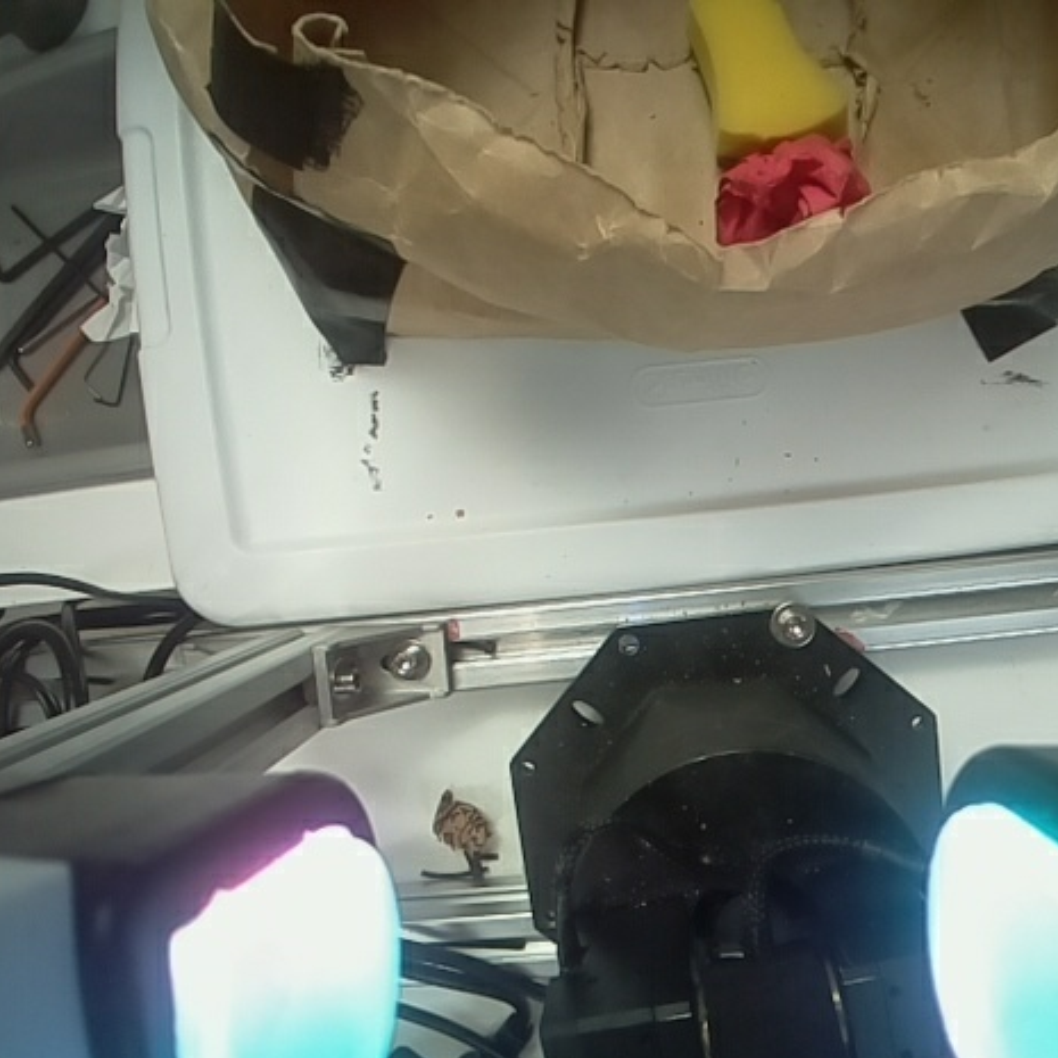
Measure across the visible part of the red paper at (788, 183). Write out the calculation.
True size: about 4.8 cm
Endpoints: (716, 212), (854, 158)
Size in pixels = sqrt((854 - 716)^2 + (212 - 158)^2) = 148 px
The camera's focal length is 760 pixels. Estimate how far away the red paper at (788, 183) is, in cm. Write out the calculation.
Distance = focal length * true size / size in pixels = 760 * 4.8 / 148 = 24.6 cm
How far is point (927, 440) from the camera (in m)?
0.279
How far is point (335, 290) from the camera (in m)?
0.232
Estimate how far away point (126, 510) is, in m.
0.323
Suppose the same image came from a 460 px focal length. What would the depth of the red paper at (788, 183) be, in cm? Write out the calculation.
Distance = focal length * true size / size in pixels = 460 * 4.8 / 148 = 14.9 cm
